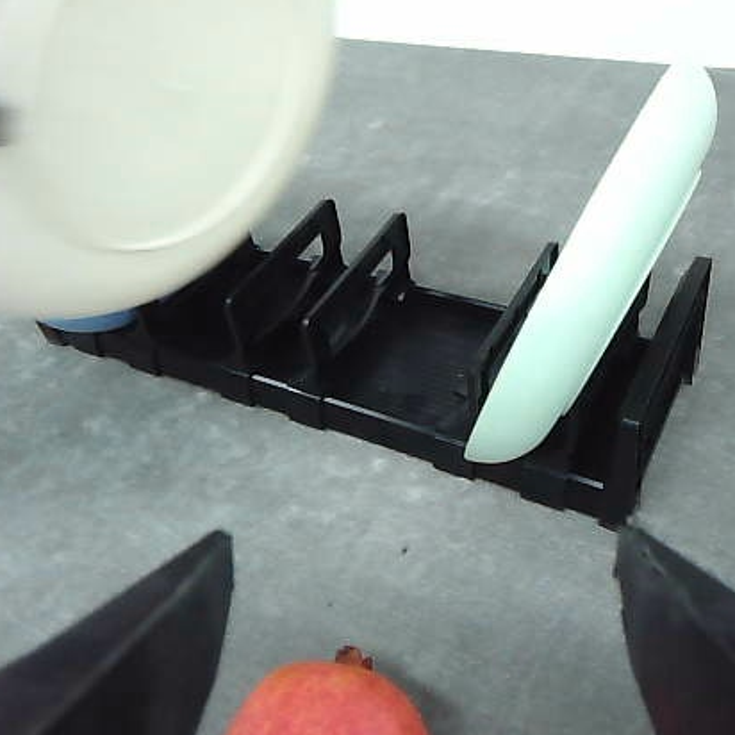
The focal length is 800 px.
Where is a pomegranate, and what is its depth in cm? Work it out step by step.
Location: (325, 725)
Edge pixels: (234, 718), (420, 718)
Size in the image = 420 - 234 = 186 px
Real size: about 6.3 cm
Distance = focal length * real size / size in the image = 800 * 6.3 / 186 = 27.1 cm
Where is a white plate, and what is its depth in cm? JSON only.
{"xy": [639, 202], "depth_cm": 27.6}
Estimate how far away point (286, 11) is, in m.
0.29
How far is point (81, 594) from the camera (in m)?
0.40
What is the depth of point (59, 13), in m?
0.23
